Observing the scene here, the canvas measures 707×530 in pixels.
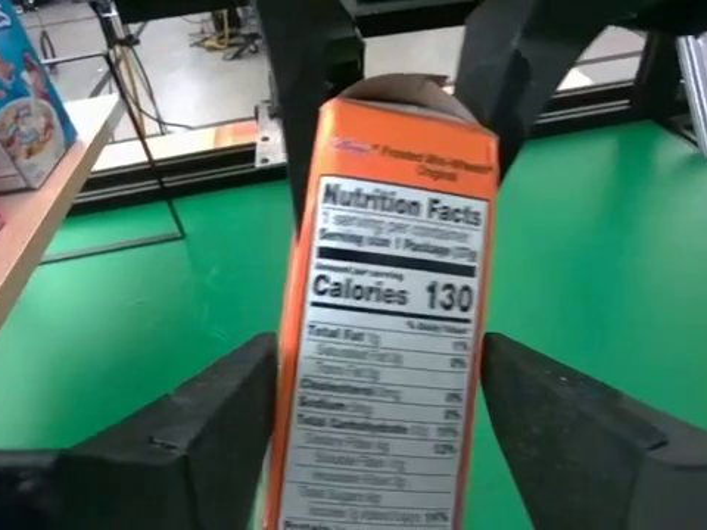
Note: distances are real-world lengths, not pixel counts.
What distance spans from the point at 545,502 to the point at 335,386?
4.0 centimetres

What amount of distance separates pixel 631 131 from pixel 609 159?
0.068 m

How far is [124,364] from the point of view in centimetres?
35.3

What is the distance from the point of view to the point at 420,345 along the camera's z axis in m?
0.090

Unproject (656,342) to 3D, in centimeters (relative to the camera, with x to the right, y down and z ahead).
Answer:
(20.1, 5.2, 32.2)

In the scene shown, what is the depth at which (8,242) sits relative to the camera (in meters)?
0.231

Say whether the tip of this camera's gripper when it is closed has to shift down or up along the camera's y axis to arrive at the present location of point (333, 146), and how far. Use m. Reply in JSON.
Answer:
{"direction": "up", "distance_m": 0.043}

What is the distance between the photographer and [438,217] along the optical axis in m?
0.094

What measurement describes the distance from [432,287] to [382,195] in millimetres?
20

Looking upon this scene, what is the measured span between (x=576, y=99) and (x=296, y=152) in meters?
0.556

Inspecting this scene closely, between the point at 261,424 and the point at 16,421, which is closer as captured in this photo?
the point at 261,424

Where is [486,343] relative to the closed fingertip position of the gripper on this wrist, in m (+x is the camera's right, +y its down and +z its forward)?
(0.022, -0.003, -0.007)

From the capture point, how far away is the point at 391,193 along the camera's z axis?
0.092m

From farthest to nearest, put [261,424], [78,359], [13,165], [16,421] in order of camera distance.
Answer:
[78,359] → [16,421] → [13,165] → [261,424]

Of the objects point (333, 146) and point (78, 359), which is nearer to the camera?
point (333, 146)

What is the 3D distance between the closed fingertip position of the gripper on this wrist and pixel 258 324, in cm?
27.3

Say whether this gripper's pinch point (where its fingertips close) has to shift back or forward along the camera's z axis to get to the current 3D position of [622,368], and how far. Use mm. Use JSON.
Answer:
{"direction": "forward", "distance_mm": 200}

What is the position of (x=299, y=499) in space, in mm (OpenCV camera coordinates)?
(-10, 43, 86)

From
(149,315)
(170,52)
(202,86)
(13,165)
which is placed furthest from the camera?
(170,52)

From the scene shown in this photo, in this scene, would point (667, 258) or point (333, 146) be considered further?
point (667, 258)

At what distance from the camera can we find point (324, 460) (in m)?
0.087

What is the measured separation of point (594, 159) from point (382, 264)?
47.9cm

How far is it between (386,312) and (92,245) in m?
0.473

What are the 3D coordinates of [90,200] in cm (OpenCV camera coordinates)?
(-29.2, -7.1, 51.7)

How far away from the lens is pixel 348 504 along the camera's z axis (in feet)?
0.283

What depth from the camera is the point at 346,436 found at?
0.286 ft

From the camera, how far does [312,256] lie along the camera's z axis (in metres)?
0.090
